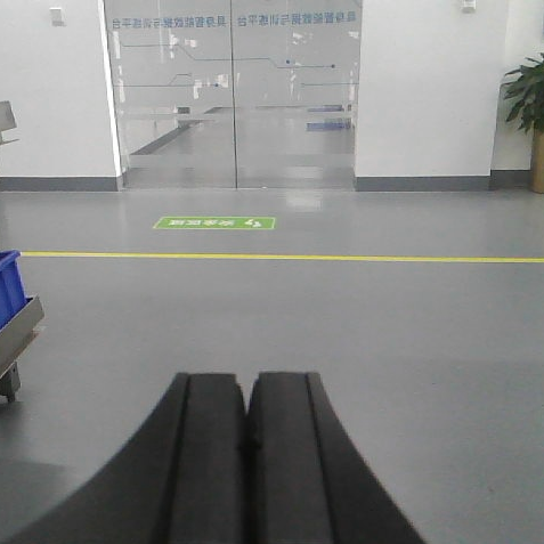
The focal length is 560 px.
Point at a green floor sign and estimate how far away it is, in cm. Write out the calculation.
Pixel: (172, 222)
Edges: (155, 223), (274, 223)
Size in the image = 274 - 155 = 119 px
Physical size ~ 71.6 cm
Depth = focal length * physical size / size in the image = 560 * 71.6 / 119 = 336.9 cm
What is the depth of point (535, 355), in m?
1.885
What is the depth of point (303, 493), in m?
0.086
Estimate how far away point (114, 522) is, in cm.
7.9
